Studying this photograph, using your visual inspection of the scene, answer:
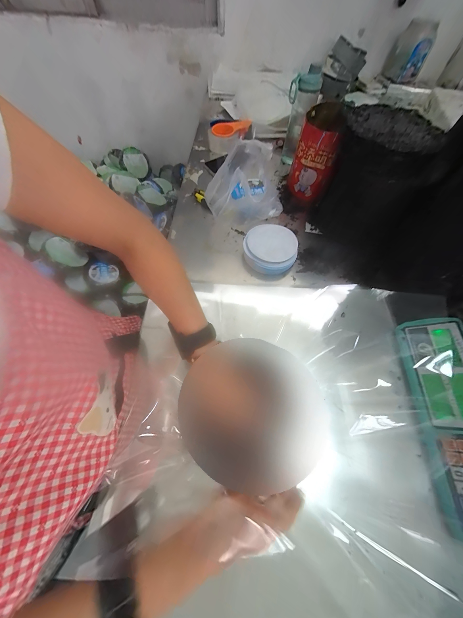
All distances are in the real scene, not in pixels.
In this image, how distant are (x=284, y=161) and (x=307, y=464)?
0.864m

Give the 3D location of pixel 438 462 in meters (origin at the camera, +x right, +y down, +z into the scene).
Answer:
(0.316, 0.235, 0.345)

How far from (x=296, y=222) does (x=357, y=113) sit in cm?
25.1

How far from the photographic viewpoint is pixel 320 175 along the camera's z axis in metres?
0.603

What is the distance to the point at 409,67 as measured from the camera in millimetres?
974

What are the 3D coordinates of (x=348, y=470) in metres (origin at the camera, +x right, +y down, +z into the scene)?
(0.199, 0.275, 0.385)

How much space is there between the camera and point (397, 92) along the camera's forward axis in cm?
105.0

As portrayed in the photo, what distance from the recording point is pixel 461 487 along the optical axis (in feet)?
1.052

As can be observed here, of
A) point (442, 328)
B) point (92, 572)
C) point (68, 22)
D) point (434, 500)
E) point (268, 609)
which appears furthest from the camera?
point (68, 22)

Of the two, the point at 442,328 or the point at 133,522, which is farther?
the point at 442,328

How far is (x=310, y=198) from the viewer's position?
0.658 meters

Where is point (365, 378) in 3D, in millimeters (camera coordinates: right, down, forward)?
(263, 136, 443)

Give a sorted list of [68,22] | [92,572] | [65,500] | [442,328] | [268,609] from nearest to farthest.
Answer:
1. [65,500]
2. [92,572]
3. [268,609]
4. [442,328]
5. [68,22]

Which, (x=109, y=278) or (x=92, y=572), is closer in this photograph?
(x=92, y=572)

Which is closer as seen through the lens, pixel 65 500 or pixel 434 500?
pixel 65 500

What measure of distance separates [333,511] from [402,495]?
0.107 m

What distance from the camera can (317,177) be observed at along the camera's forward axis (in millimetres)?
608

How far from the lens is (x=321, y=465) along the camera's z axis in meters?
0.400

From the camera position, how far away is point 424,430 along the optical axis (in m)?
0.367

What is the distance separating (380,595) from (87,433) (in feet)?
1.390

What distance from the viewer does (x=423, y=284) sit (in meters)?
0.461

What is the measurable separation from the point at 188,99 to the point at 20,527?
1.681 metres

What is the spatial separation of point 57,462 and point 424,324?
0.577m
